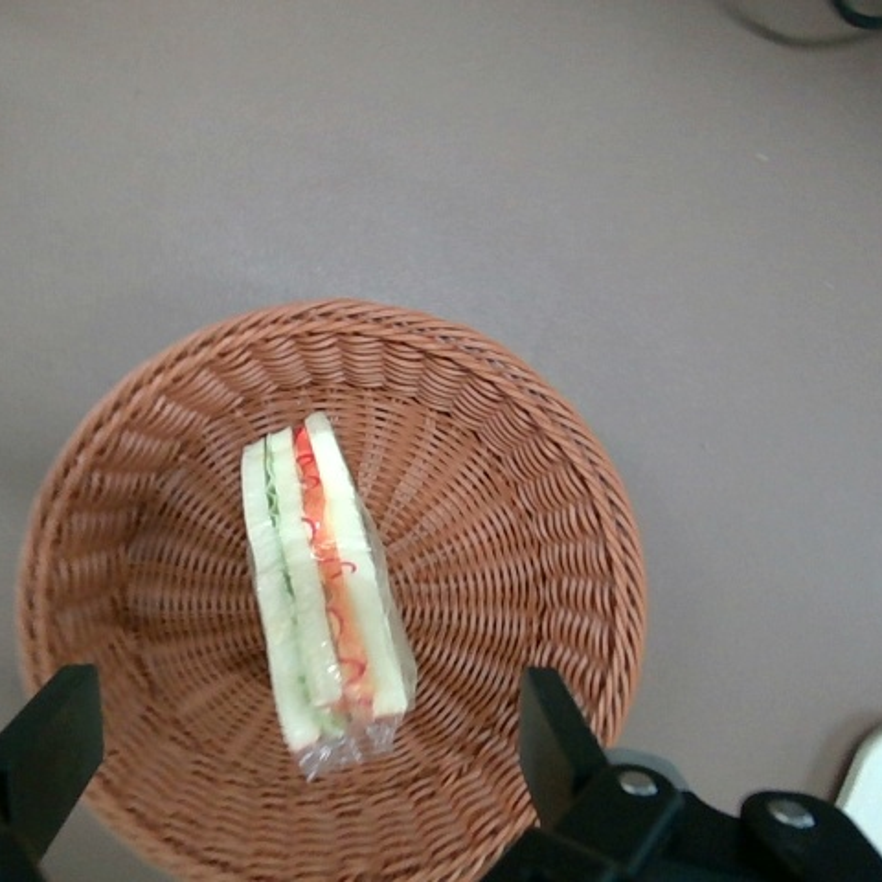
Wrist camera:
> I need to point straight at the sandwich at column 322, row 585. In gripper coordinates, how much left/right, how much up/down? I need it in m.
The sideways and vertical offset from the gripper's axis to the sandwich at column 322, row 585 is 0.006 m left and 0.021 m down.
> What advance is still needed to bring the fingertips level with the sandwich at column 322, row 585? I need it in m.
Only counting the approach direction, the sandwich at column 322, row 585 is forward of the fingertip plane by 0.117 m.
